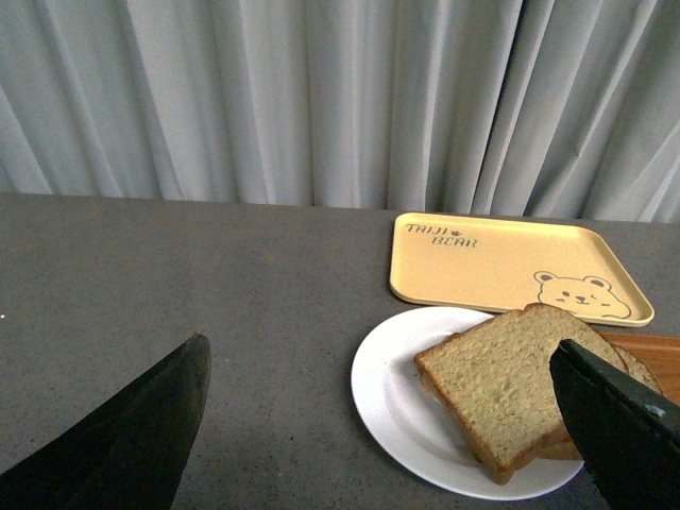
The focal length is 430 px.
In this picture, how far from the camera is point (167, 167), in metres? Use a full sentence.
From the lens, point (167, 167) is about 0.703 m away.
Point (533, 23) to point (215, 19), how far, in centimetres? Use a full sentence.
The direct distance between point (533, 23) and point (215, 19) works out to 42.0 cm.
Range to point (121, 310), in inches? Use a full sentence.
The camera sees point (121, 310) at a depth of 19.5 in.
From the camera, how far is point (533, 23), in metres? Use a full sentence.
In camera coordinates, point (533, 23) has a depth of 0.532 m.
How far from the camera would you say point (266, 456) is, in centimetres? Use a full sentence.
The camera sees point (266, 456) at a depth of 33.6 cm.
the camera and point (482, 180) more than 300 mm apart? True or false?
true
